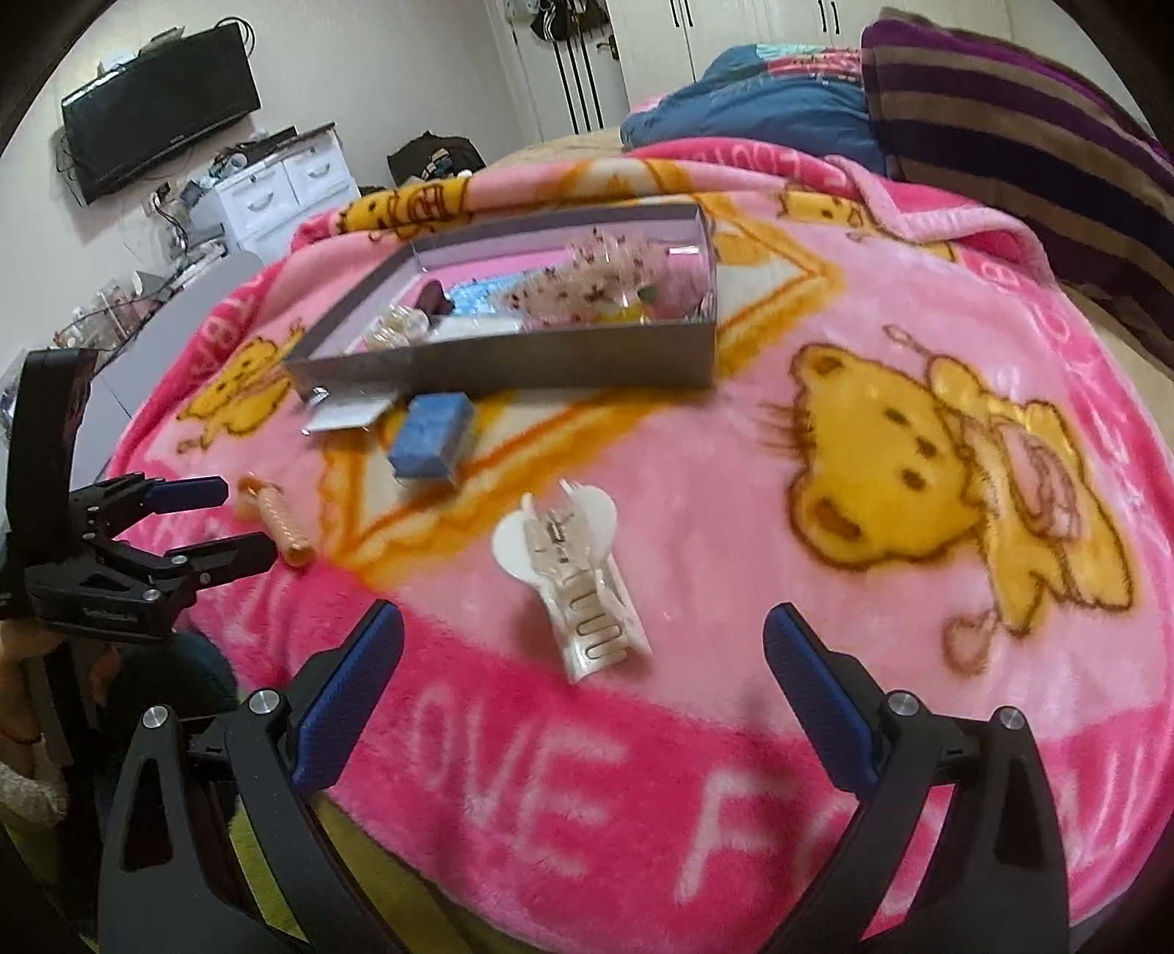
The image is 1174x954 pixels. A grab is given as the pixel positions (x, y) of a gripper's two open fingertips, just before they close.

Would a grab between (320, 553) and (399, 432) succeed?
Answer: No

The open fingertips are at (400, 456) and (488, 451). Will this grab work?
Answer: Yes

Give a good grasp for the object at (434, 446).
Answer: [[415, 522], [488, 398]]

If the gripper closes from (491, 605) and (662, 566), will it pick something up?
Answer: Yes

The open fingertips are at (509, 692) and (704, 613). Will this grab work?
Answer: Yes

